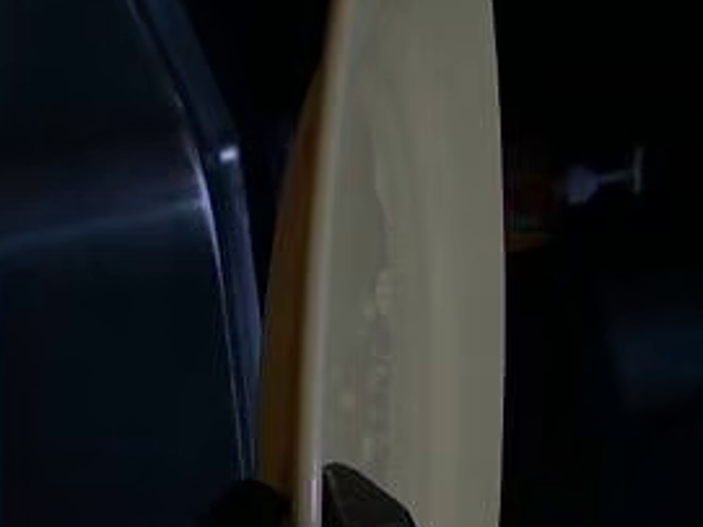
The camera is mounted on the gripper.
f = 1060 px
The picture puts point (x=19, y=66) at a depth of 54.2 centimetres.
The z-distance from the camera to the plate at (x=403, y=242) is 21.1 centimetres.
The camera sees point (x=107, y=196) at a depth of 62.2 centimetres.
